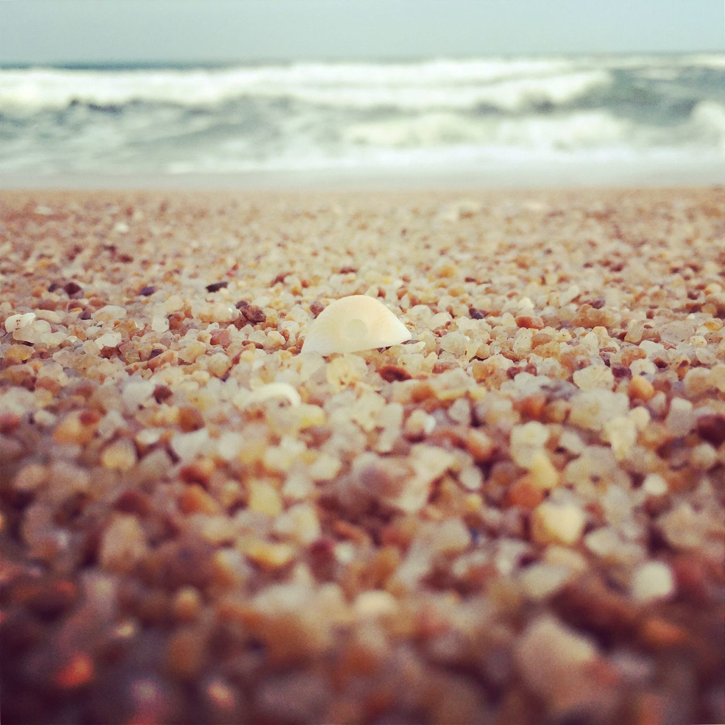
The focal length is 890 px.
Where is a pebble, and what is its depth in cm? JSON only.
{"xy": [557, 523], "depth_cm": 7.2}
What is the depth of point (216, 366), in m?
0.106
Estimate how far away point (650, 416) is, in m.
0.090
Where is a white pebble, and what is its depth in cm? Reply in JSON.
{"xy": [652, 581], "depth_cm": 6.7}
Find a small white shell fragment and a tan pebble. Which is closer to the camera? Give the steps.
Small white shell fragment: at (354, 326), depth ≈ 11.1 cm
Tan pebble: at (557, 663), depth ≈ 6.0 cm
Depths: 6.0 < 11.1
Answer: tan pebble
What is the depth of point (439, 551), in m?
0.071
